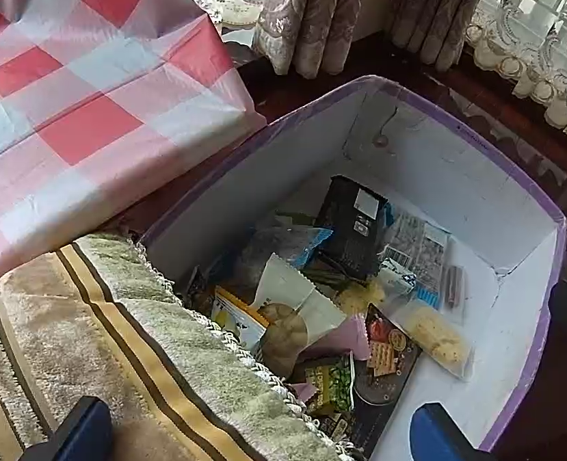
Input: camera to point (300,387) distance pls
I need it in m. Roughly is fine. Digits only.
Output: 0.27
Input: camera to point (287,450) longer than camera to point (529,185)? Yes or no?
Output: no
Input: Does point (266,400) appear closer to the camera than point (162,117) in this picture? Yes or no?
Output: yes
Input: Calculate the distance from point (529,185) to point (289,78). I need it in m. Roughly is fine. Digits only.
Output: 1.07
Input: Tell me the distance from the camera to point (486,334). I need it in m. Roughly is fine. Digits only.
Output: 0.37
Input: Tell me the distance from the camera to point (289,78). I need it in m. Roughly is fine. Digits only.
Output: 1.31
Input: What's the spatial distance between point (162,117) and point (486,334)? I need it in m. Roughly is fine. Digits only.
Output: 0.34
Input: Measure how far point (287,450) and point (300,387) are from each other. I need it in m. Roughly is fine. Digits only.
Output: 0.16
